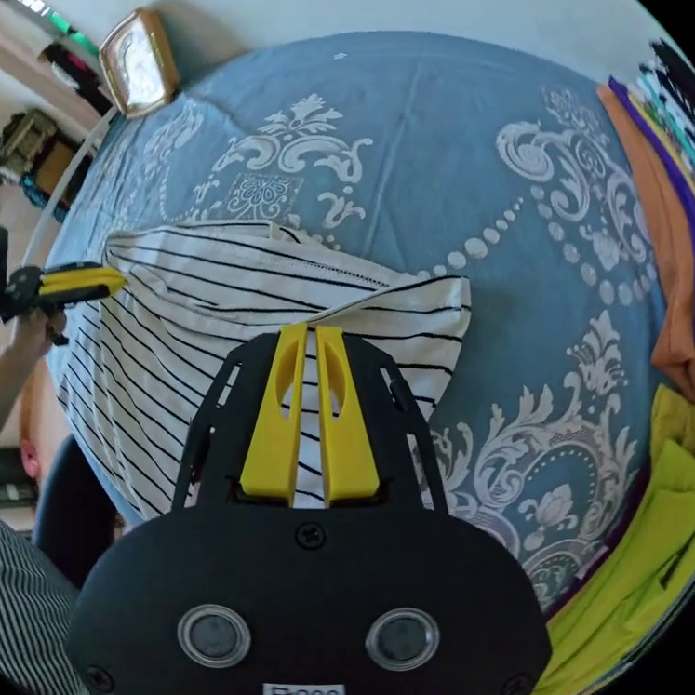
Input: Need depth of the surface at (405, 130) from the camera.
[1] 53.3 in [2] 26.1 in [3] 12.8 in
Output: 3
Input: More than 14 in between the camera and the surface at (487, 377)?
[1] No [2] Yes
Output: 1
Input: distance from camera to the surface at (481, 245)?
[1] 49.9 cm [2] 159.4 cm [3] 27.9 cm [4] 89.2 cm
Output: 3
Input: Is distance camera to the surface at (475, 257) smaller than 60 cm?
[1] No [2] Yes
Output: 2
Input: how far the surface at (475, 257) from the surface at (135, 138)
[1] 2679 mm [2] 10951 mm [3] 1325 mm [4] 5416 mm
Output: 3
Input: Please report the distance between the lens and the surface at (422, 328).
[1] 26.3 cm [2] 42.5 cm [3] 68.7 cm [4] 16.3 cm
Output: 1
